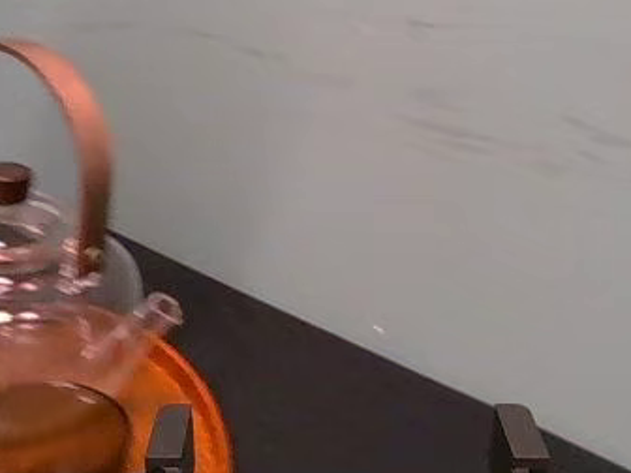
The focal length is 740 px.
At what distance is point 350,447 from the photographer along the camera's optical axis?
1.343ft

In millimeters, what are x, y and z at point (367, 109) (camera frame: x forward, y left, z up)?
(486, -34, 84)

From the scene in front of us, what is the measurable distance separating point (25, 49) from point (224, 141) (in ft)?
0.758

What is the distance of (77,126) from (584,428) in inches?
13.28

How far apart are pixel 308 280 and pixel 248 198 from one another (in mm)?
77

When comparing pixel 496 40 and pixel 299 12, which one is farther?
pixel 299 12

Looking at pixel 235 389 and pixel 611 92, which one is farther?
pixel 235 389

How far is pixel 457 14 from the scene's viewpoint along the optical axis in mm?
440

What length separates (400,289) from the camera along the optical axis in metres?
0.501

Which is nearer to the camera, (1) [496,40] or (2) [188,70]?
(1) [496,40]

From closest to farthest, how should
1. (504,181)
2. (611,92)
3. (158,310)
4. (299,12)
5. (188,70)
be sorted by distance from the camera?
(158,310), (611,92), (504,181), (299,12), (188,70)

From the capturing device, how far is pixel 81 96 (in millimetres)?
337

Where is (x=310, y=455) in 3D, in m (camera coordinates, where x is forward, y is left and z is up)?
(0.399, 0.002, -0.116)

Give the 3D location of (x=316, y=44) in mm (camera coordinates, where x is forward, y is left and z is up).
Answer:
(497, -1, 131)

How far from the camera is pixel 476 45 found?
1.436 feet

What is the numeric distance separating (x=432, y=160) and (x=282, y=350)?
6.27 inches

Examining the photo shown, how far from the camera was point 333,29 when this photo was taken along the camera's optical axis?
0.488 m

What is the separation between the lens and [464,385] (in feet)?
1.601

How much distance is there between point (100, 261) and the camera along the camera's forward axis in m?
0.358

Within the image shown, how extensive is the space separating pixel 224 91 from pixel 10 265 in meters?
0.243

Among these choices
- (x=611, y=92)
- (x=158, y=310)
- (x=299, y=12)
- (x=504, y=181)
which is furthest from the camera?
(x=299, y=12)

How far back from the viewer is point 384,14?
46.6 cm

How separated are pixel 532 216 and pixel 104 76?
0.375m
